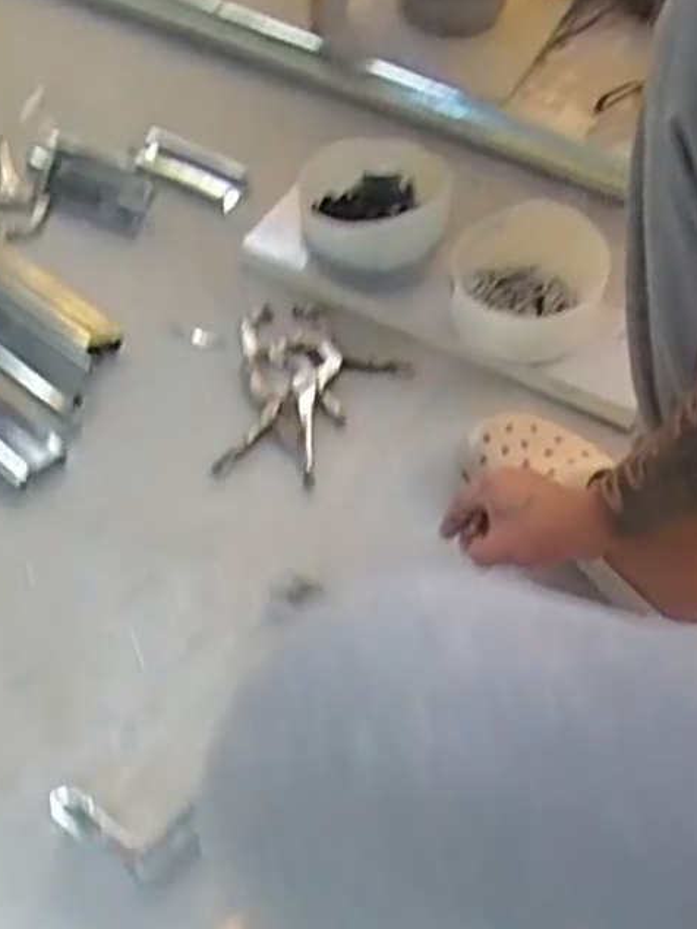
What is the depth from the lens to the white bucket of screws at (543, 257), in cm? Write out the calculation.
Opposite edges: (532, 199), (532, 365)
Real span parallel to the image plane ≈ 16.1 cm
Apparent span = 365 - 199 = 166 px
Focal length ≈ 940 px
Distance = focal length * real span / apparent span = 940 * 16.1 / 166 = 91.2 cm
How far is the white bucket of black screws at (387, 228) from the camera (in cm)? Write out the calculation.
Opposite edges: (298, 206), (450, 206)
Real span parallel to the image plane ≈ 15.8 cm
Apparent span = 450 - 298 = 152 px
Distance = focal length * real span / apparent span = 940 * 15.8 / 152 = 97.7 cm
